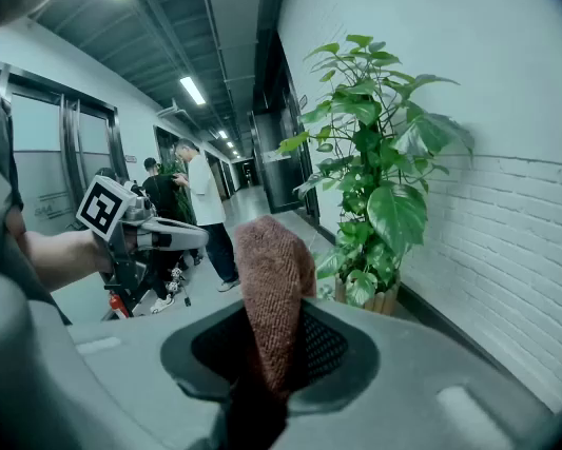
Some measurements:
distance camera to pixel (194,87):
2.05 m
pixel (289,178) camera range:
3.56 m
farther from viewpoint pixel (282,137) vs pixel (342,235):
Pixel (282,137)
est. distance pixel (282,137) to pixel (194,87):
2.07 m
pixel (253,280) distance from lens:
0.08 m
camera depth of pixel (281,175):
3.53 m
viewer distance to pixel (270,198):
3.65 m
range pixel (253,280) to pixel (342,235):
0.65 m
